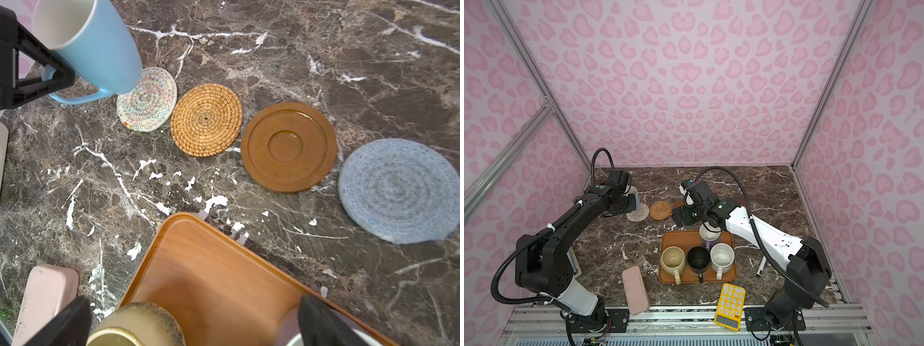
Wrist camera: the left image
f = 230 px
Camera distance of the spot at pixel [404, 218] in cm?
around 26.1 centimeters
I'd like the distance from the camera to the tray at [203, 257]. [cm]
around 27.7 centimeters
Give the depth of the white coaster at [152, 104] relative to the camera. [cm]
around 34.1 centimeters
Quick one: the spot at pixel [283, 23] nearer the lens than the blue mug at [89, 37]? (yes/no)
no
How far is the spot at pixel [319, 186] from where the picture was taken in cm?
around 28.6 centimeters
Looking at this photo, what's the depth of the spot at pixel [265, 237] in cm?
around 27.8 centimeters
